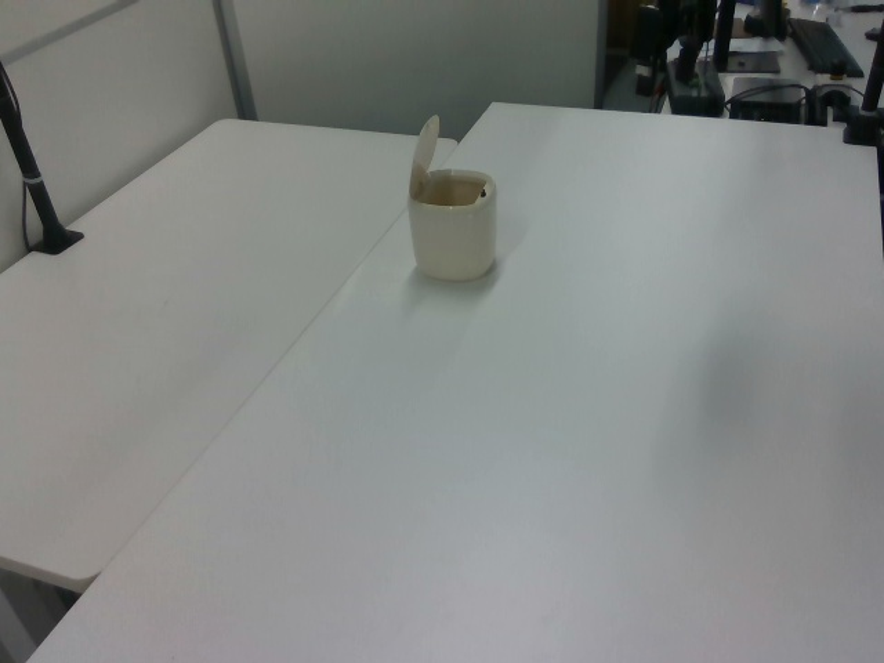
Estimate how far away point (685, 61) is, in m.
1.052
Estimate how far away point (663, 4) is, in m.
0.958
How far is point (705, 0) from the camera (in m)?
1.014
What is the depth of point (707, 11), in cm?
102.3
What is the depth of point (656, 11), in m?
0.938
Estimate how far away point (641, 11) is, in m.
0.946
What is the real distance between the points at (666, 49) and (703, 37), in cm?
10.0
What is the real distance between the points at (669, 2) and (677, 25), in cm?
2.9
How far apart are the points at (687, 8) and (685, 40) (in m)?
0.070
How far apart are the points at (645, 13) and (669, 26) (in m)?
0.041
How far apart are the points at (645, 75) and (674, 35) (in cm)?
5.3
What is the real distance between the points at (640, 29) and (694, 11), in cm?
8.3
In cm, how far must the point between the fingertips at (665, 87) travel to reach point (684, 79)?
4.3
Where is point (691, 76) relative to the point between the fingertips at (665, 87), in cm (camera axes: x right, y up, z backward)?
3.7, 1.9, -1.7
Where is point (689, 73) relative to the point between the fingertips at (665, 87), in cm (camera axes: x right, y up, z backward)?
3.6, 2.2, -1.7
